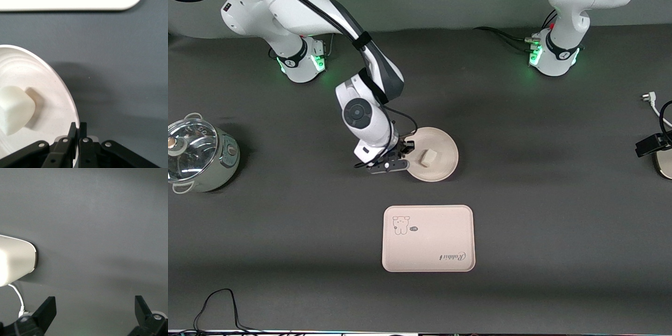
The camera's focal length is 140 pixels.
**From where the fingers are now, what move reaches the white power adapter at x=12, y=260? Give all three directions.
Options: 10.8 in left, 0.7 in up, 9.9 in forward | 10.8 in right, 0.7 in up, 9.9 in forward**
10.8 in left, 0.7 in up, 9.9 in forward

